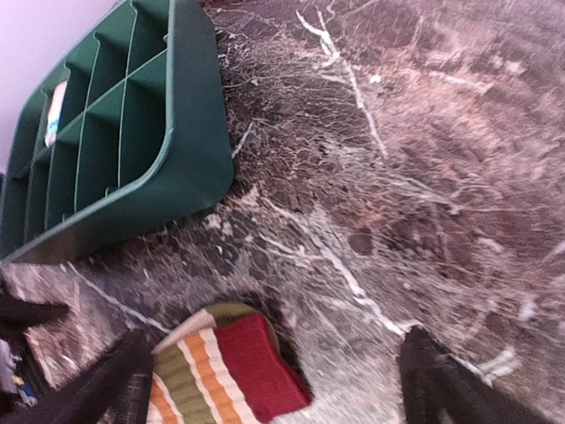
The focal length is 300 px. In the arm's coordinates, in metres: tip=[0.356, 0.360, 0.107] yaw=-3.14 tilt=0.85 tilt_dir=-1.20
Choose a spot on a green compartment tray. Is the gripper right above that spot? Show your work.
Green compartment tray: pixel (138, 159)
Going straight down, the gripper lands at: (332, 339)
Error right in the picture ≈ -0.122 m
Error up in the picture ≈ 0.122 m
Picture right, in the arm's axes = (cos(yaw), sin(yaw)) = (cos(-3.14), sin(-3.14)) = (-1.000, -0.002)
Picture up, in the arm's axes = (-sin(yaw), cos(yaw)) = (0.002, -1.000)
Move = error right × picture right + error up × picture up = -0.122 × (-1.000, -0.002) + 0.122 × (0.002, -1.000) = (0.122, -0.122) m
Goal = tip + move = (0.356, 0.360) + (0.122, -0.122) = (0.478, 0.238) m
Distance to move = √(0.122² + (-0.122)²) = 0.173 m
Lined up (within 0.02 m)? 0.173 ≥ 0.02, so no
